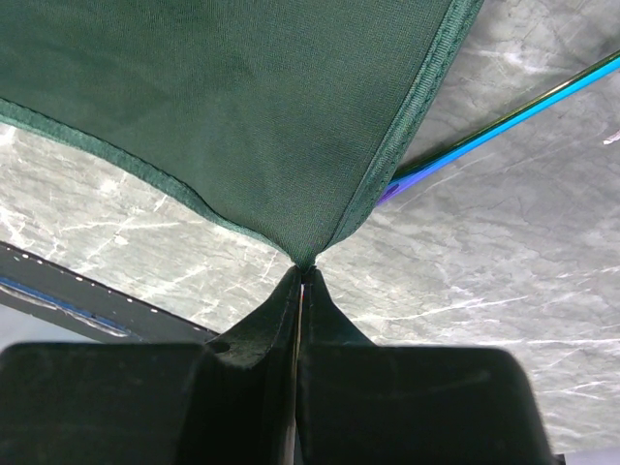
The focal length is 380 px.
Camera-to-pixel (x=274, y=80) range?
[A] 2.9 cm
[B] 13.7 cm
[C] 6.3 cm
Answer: B
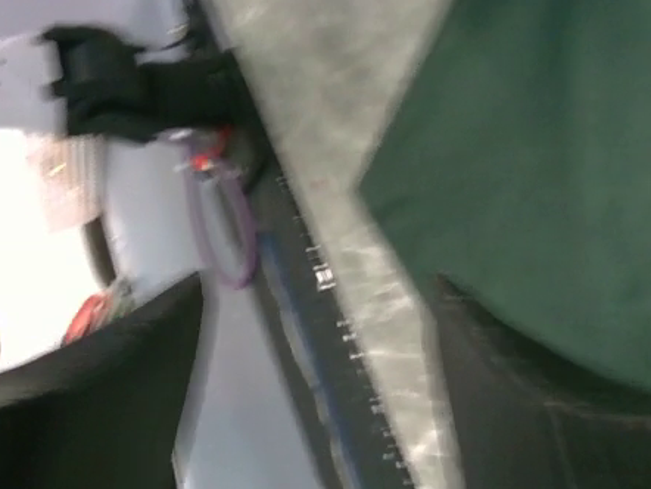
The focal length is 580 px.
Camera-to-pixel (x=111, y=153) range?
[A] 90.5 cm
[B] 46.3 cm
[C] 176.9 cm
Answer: A
